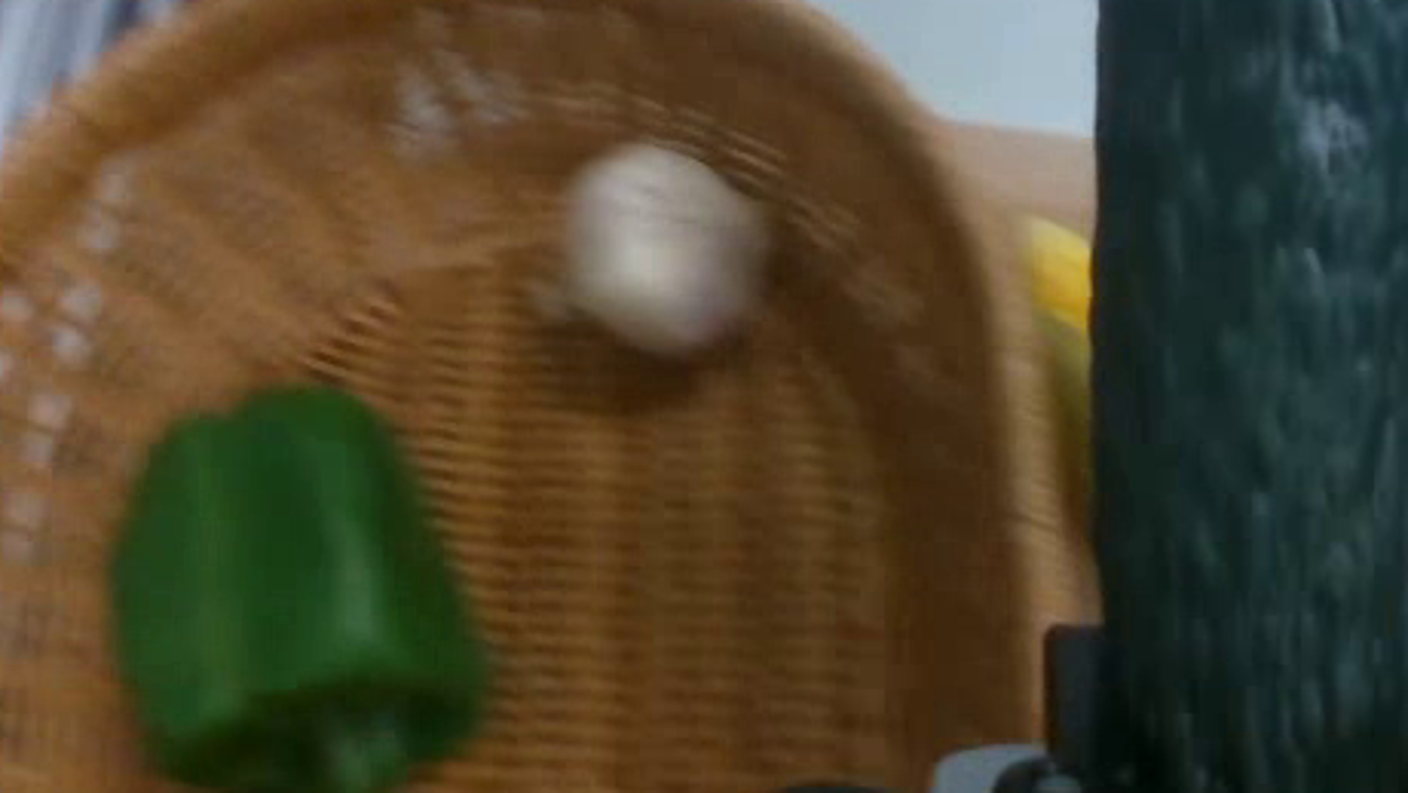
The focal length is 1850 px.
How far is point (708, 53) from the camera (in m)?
0.425
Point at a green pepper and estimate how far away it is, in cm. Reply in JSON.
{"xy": [277, 595], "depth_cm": 37.3}
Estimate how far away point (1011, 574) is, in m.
0.353
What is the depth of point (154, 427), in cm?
45.4
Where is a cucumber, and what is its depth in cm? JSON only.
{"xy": [1271, 274], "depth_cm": 14.1}
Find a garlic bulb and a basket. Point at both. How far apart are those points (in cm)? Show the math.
Garlic bulb: pixel (665, 252), depth: about 41.8 cm
Basket: pixel (754, 583), depth: about 42.5 cm
Offset in the image plane: about 7.8 cm
Depth offset = 42.5 - 41.8 = 0.7 cm
Total distance = sqrt(offset in the image plane^2 + depth offset^2) = sqrt(7.8^2 + 0.7^2) = 7.8 cm
